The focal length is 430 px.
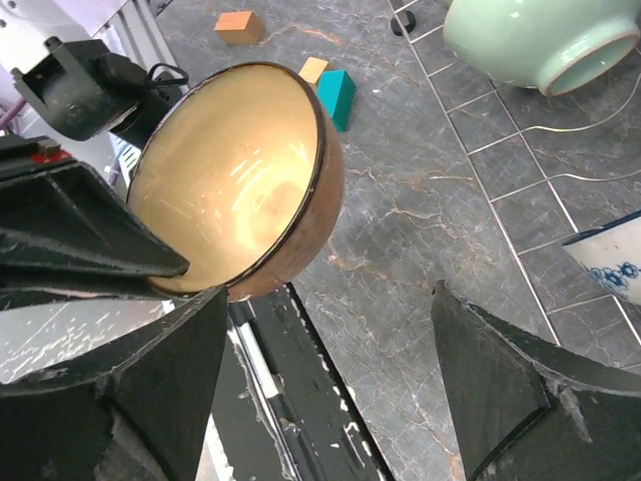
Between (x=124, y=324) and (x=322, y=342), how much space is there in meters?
0.227

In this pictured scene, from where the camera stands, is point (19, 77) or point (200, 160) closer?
point (200, 160)

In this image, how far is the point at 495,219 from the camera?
31.3 centimetres

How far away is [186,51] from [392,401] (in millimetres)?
489

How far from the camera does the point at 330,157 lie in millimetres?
191

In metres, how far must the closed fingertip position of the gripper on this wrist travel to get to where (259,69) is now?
0.135

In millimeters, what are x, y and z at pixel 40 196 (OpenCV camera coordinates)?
(-138, -22, 216)

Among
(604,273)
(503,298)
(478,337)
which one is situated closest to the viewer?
(478,337)

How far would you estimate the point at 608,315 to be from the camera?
0.263 metres

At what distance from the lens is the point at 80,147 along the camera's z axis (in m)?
0.600

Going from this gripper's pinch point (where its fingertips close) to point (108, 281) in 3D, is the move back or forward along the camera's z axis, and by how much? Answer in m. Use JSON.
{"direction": "forward", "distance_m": 0.071}

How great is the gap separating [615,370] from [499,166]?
10.84 inches

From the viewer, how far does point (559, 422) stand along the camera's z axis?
2.47 inches

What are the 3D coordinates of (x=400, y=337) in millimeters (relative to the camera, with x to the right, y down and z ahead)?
(59, 72, 320)

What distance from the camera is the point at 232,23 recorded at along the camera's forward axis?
0.489 m

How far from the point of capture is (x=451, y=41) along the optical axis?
0.852 feet

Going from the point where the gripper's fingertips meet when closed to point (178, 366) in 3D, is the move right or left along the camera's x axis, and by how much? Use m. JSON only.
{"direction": "left", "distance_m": 0.035}

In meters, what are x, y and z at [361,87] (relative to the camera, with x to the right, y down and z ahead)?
(0.039, -0.144, 0.407)

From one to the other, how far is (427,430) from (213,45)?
486mm

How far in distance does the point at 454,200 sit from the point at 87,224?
24.8 cm

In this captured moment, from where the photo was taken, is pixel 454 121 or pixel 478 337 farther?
pixel 454 121

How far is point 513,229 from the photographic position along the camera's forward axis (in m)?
0.305

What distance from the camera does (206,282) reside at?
0.745ft

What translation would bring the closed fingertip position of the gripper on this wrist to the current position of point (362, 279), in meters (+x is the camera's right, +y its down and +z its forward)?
(0.031, 0.014, 0.199)

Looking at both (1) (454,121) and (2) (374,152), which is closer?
(1) (454,121)

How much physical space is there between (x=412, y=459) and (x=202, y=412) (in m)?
0.221

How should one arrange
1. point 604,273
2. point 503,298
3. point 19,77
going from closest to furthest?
point 604,273 → point 503,298 → point 19,77
